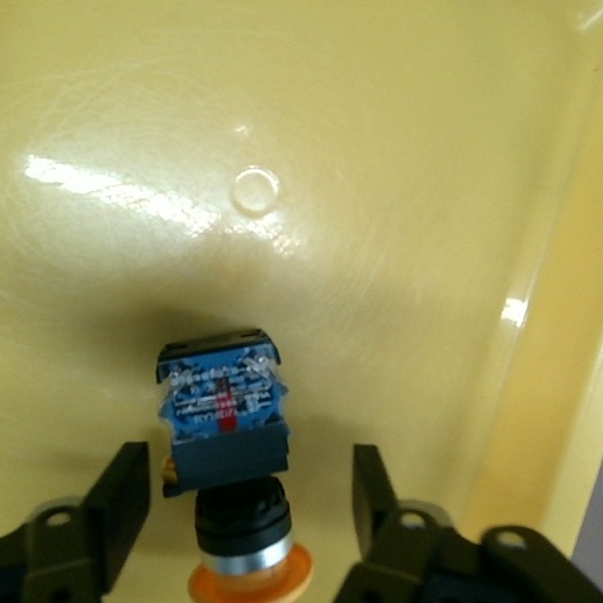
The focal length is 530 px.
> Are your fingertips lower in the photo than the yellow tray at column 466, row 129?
Yes.
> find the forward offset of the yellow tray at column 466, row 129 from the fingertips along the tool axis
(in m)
Something like 0.035 m.
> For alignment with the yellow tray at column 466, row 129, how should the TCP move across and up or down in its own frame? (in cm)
Go 7.5 cm to the right and 11.0 cm up.
